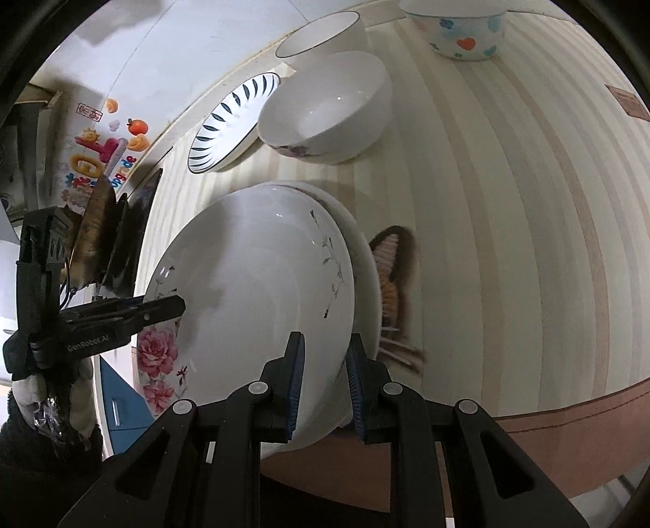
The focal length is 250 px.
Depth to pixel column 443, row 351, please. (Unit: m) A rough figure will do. 0.14 m
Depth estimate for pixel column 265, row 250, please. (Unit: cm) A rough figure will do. 18 cm
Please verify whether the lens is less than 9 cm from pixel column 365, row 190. no
